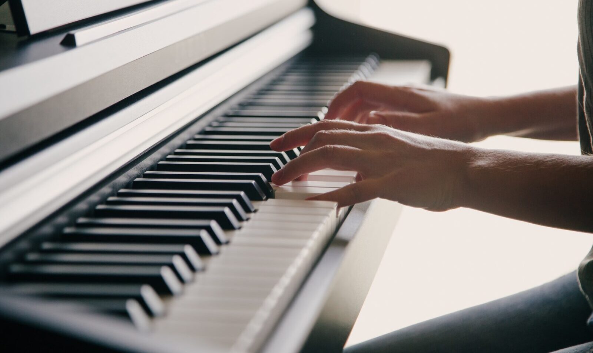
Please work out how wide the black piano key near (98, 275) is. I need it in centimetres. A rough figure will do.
Something like 1 centimetre.
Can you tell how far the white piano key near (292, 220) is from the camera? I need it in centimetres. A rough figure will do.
The depth is 54 centimetres.
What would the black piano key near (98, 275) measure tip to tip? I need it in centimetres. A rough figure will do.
Estimated 9 centimetres.
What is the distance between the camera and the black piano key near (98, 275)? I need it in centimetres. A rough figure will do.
Estimated at 45 centimetres.
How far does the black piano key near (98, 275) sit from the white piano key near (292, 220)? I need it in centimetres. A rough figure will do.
Roughly 13 centimetres.
